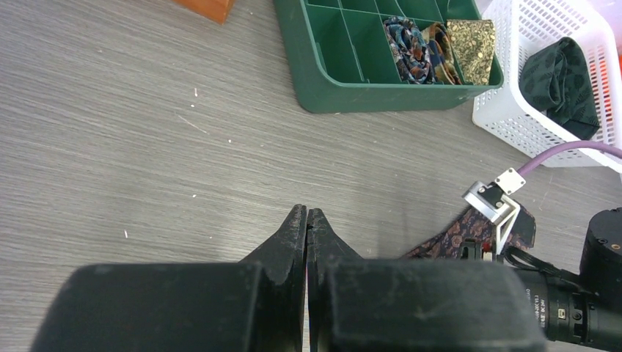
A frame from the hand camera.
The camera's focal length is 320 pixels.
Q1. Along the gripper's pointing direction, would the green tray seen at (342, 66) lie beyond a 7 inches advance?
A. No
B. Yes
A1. B

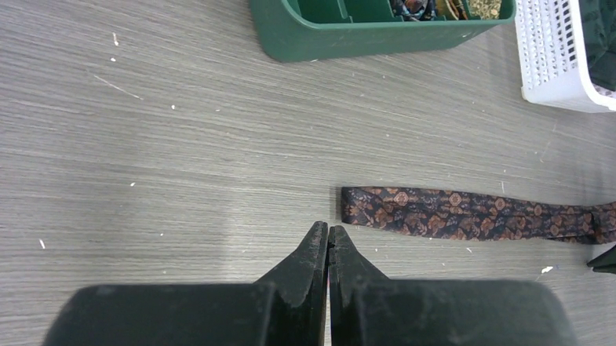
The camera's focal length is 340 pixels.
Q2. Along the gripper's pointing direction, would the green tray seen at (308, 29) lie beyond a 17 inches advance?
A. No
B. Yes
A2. A

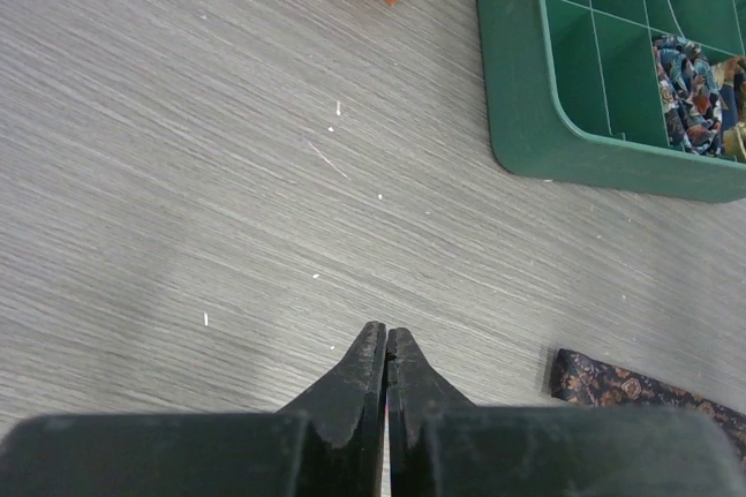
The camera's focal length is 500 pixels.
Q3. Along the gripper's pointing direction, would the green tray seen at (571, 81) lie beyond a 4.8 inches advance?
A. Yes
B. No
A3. A

